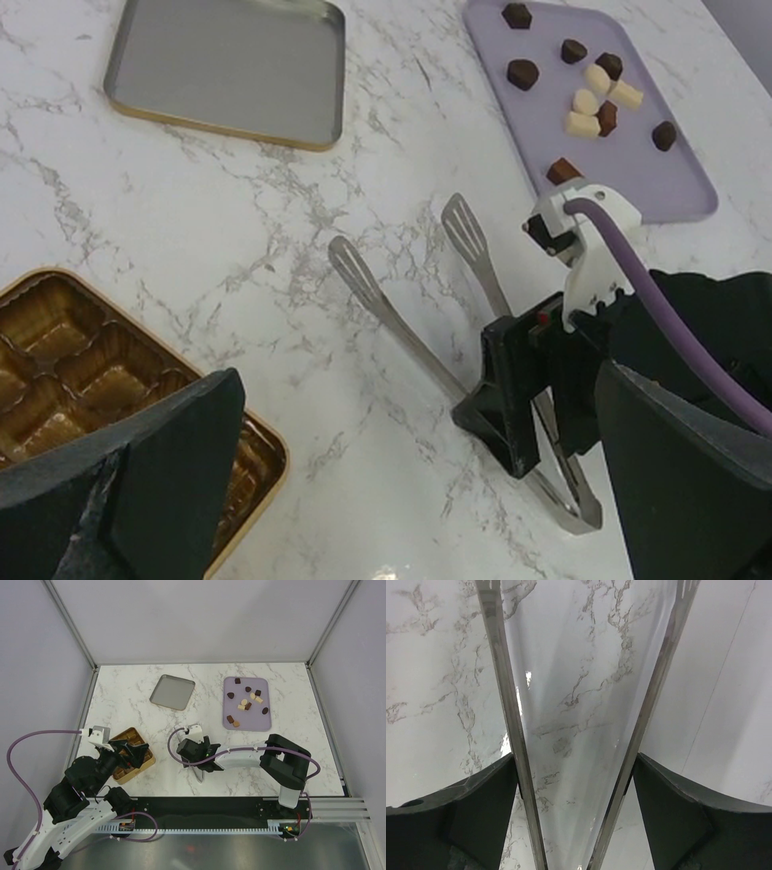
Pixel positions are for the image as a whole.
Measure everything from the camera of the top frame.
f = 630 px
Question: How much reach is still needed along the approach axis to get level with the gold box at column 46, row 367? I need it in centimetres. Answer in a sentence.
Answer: The fingertips would draw level with the gold box at column 46, row 367 after a forward move of 10.2 centimetres.

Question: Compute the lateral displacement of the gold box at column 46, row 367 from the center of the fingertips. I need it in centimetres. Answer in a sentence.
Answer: Compared with the fingertips, the gold box at column 46, row 367 sits off to the side by 19.6 centimetres left.

